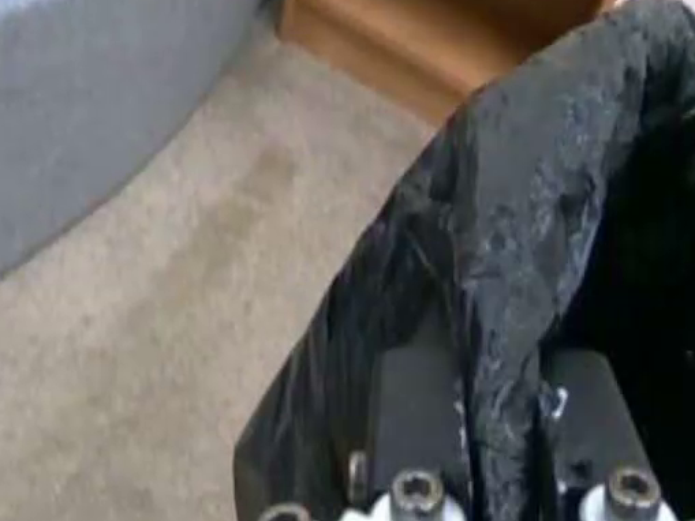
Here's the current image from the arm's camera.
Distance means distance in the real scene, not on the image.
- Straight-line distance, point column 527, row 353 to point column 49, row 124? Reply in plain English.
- About 525 mm, straight-line.
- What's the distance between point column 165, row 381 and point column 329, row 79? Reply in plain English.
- roughly 467 mm
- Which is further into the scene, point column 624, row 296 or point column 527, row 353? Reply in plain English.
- That's point column 624, row 296.
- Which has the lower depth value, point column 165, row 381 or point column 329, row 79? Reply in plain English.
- Point column 165, row 381, I think.
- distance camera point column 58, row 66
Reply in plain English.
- 547 mm, roughly.
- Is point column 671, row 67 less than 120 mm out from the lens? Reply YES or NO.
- NO
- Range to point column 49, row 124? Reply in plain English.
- I'd estimate 559 mm.
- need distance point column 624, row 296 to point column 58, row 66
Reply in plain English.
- Looks like 463 mm.
